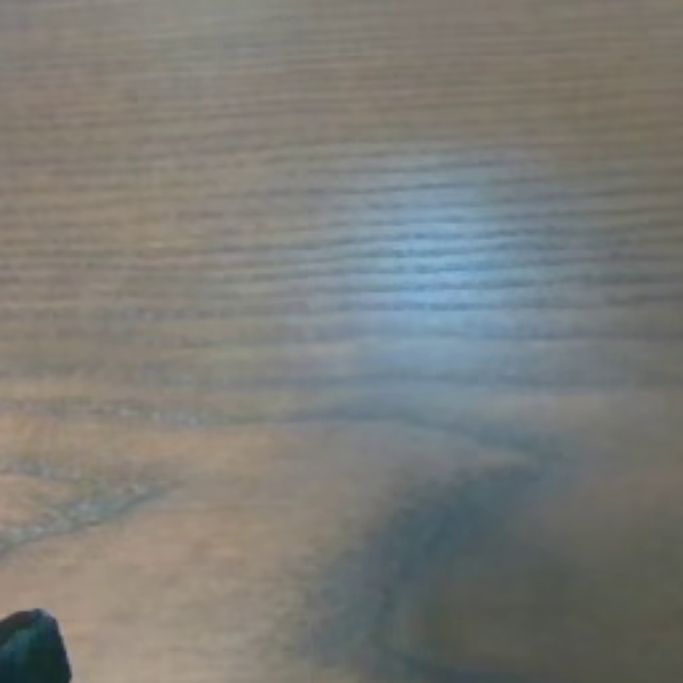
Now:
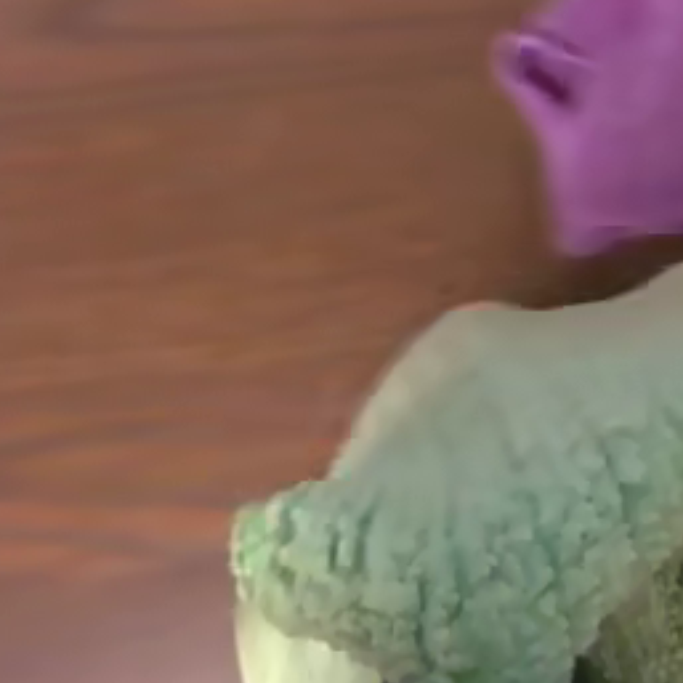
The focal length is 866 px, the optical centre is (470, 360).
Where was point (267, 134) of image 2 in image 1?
out of view
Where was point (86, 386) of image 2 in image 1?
out of view
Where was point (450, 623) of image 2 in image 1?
moved
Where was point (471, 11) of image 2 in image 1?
out of view
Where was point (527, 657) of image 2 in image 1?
moved
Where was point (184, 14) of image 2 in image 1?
out of view
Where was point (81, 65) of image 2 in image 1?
out of view
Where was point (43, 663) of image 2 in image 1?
out of view
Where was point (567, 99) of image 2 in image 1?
out of view
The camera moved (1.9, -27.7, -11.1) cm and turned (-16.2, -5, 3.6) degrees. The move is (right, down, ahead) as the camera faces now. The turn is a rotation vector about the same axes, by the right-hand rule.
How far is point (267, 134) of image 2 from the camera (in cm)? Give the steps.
In image 1: out of view, so can't triangulate
Depth ≈ 36.8 cm
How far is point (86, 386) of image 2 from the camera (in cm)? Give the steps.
In image 1: out of view, so can't triangulate
Depth ≈ 35.6 cm
